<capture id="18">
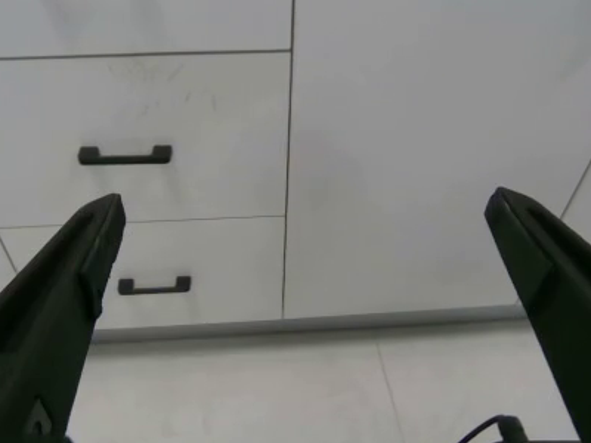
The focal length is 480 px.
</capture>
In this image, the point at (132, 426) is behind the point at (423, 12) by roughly 9 inches.
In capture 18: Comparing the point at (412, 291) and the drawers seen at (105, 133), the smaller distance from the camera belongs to the drawers seen at (105, 133).
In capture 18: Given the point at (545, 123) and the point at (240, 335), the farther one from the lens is the point at (240, 335).
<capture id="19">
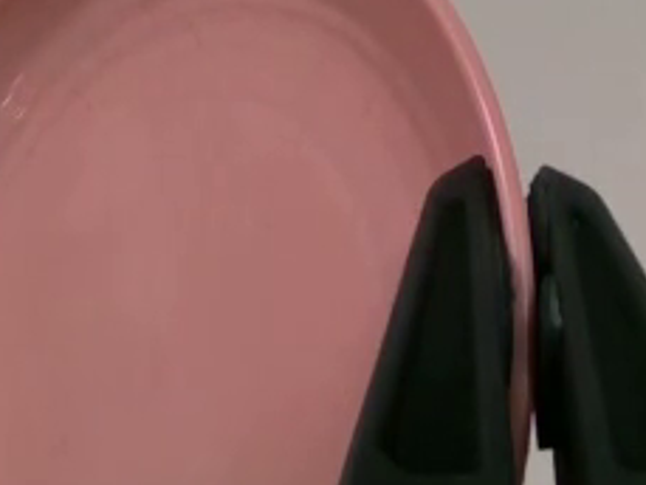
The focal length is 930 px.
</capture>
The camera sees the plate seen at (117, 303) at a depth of 7 inches.
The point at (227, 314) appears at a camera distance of 6 inches.
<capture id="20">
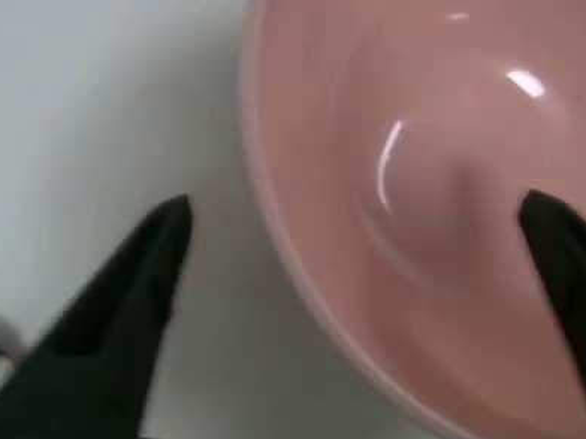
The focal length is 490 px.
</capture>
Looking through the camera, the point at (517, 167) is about 6 inches away.
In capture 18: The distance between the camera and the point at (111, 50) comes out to 19 inches.
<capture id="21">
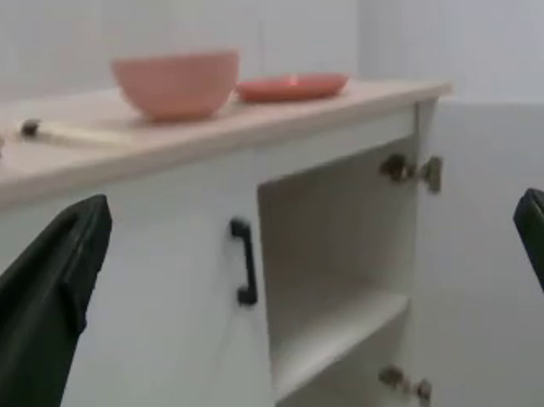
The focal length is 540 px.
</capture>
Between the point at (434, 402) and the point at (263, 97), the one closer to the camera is the point at (263, 97).
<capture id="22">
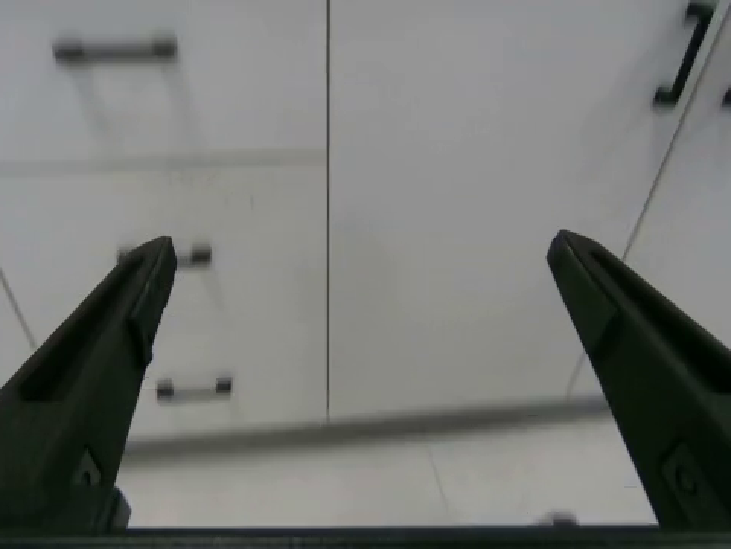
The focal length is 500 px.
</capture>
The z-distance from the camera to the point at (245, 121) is 19 inches.
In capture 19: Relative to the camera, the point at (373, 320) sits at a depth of 6 inches.
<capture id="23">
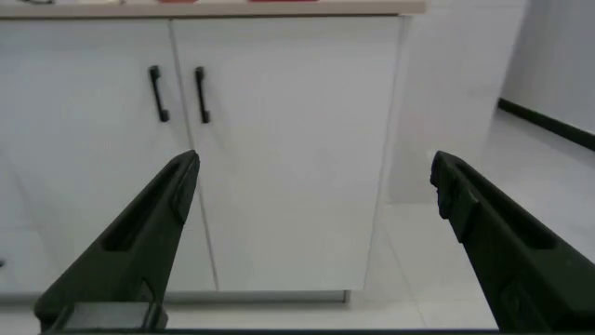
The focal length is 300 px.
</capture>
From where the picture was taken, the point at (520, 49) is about 79 inches away.
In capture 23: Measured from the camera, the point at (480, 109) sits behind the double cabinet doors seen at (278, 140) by 23 inches.
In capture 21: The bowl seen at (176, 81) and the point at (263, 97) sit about 7 inches from each other.
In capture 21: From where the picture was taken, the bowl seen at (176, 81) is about 23 inches away.
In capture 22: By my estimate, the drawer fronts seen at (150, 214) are 21 inches from the camera.
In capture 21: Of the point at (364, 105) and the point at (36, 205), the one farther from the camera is the point at (364, 105).
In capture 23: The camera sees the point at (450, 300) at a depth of 34 inches.
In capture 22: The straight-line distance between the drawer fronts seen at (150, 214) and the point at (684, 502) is 21 inches.
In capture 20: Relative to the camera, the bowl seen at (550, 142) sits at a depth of 6 inches.
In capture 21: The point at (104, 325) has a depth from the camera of 19 inches.
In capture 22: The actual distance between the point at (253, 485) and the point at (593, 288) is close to 30 inches.
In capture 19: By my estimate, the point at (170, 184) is 7 inches from the camera.
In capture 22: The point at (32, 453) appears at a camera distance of 3 inches.
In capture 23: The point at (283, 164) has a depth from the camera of 24 inches.
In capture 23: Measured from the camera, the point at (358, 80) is 21 inches away.
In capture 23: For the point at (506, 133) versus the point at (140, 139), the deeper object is the point at (506, 133).
